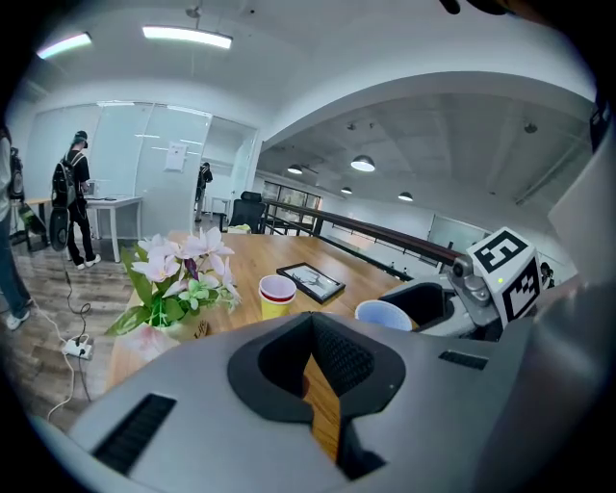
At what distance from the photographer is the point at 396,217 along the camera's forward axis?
16.401 feet

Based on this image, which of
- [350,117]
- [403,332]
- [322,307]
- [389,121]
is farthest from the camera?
[350,117]

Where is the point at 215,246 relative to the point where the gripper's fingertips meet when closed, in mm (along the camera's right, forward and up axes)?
(-144, 83, 49)

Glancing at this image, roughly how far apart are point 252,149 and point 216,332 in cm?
321.6

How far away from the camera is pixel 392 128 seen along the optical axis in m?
2.517

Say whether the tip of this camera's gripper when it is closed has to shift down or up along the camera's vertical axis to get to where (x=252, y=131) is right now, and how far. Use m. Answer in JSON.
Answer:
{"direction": "up", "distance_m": 2.385}

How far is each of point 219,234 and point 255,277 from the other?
27.3 cm

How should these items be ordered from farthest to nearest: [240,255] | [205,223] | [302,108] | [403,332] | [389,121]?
1. [205,223]
2. [389,121]
3. [302,108]
4. [240,255]
5. [403,332]

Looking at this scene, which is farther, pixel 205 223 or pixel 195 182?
pixel 205 223

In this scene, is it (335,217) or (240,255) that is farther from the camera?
(335,217)

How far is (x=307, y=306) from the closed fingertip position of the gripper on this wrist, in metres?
0.286

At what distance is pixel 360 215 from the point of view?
5811mm

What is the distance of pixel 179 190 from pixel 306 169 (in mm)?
4830

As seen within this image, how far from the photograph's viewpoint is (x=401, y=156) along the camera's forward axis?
11.173ft

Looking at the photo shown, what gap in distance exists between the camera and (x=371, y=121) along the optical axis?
254.8 centimetres

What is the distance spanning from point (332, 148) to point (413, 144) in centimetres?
248.0

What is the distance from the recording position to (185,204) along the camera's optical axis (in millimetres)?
2109

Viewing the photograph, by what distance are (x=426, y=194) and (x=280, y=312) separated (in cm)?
595.0

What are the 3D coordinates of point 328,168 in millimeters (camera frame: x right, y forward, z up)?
(864, 5615, 3084)

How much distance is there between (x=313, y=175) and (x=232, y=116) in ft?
13.840

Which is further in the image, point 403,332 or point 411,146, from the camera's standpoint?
point 411,146

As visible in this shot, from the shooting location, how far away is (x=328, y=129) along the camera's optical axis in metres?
3.307

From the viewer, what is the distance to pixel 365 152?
12.907 feet

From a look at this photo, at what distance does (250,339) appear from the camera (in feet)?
0.206

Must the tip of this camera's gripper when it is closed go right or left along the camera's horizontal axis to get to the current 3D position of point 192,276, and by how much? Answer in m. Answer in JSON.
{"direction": "left", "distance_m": 0.160}

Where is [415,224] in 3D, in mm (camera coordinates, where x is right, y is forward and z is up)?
(3924, 4591, 674)

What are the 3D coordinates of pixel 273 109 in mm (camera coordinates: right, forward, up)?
(-713, 2367, 2816)
